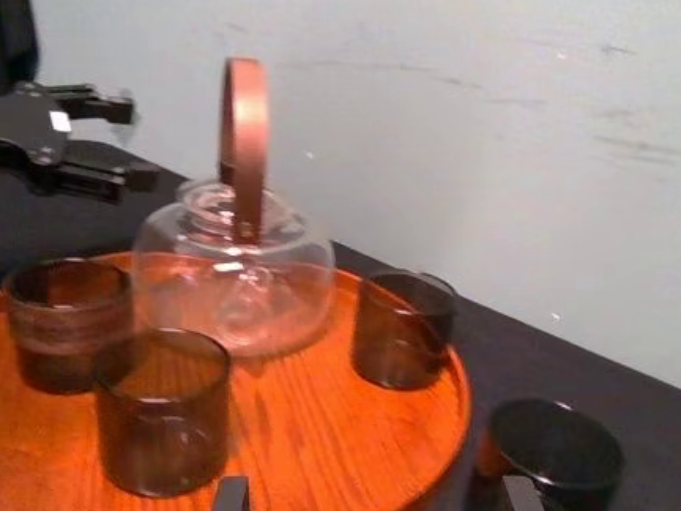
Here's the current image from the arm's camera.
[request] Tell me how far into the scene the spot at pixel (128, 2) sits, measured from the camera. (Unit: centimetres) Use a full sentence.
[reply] Along the camera's viewing axis, the spot at pixel (128, 2) is 83 centimetres out.
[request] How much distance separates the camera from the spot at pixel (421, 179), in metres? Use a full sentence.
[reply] Measured from the camera, the spot at pixel (421, 179) is 0.58 metres away.
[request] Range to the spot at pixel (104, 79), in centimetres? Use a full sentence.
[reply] The z-distance from the camera to the spot at pixel (104, 79) is 91 centimetres.
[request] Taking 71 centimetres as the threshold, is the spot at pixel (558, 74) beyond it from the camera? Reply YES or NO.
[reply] NO.
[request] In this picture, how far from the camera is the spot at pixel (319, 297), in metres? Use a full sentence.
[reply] The spot at pixel (319, 297) is at a depth of 0.42 metres.
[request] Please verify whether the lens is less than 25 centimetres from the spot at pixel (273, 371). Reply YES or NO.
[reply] NO.
